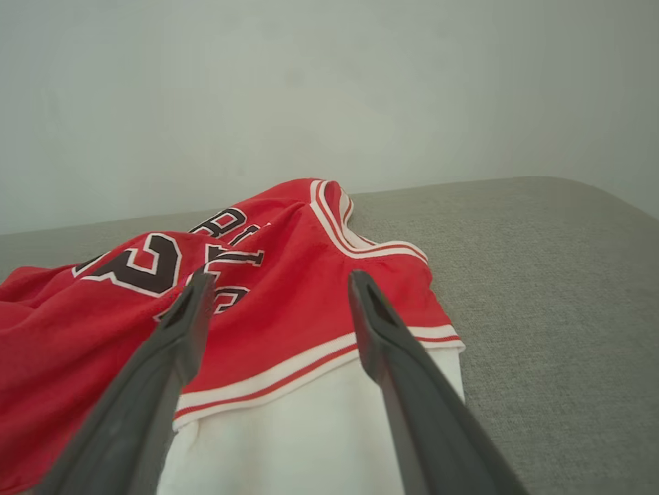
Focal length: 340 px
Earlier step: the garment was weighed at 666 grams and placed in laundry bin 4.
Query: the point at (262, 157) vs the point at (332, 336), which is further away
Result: The point at (262, 157)
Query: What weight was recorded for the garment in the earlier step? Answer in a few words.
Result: 666 grams
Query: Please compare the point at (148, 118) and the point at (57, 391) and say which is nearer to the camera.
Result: The point at (57, 391)
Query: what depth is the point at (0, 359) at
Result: 14.0 cm
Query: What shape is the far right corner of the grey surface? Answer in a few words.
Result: Rounded
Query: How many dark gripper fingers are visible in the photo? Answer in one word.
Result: Two
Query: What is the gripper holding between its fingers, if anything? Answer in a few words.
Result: Nothing, the fingers are apart
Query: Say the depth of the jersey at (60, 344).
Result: 15.2 cm
